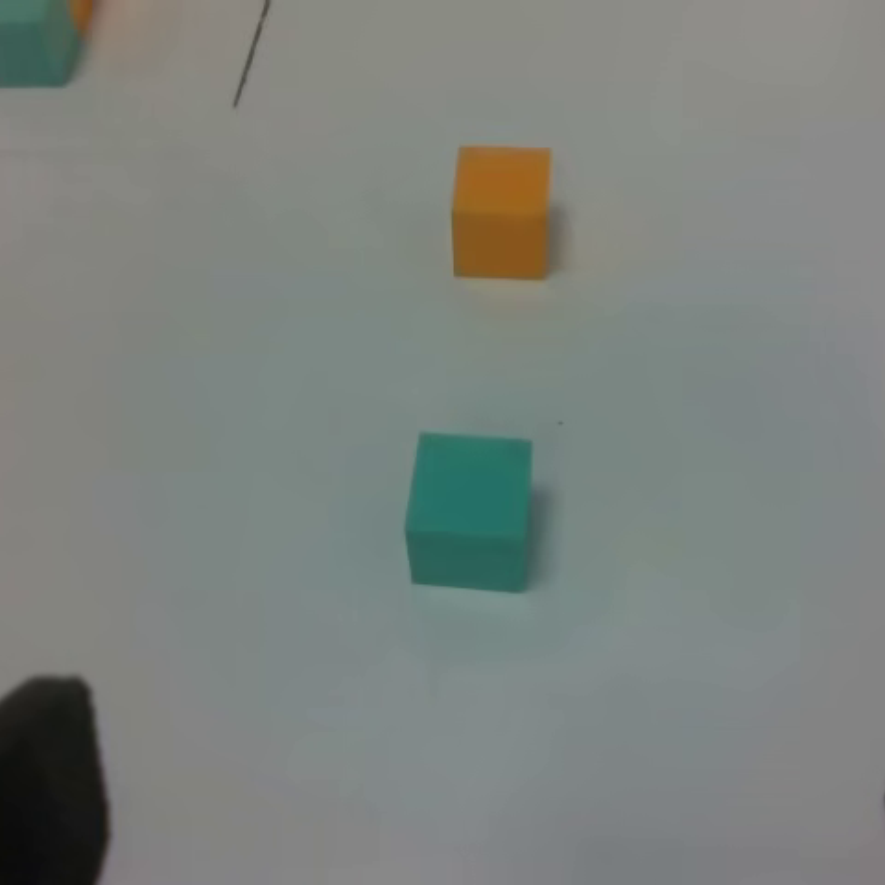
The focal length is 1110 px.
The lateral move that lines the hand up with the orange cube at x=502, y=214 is 0.021 meters to the right.
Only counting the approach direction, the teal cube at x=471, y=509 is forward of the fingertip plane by 0.235 meters.
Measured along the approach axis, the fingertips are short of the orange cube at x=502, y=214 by 0.358 meters.
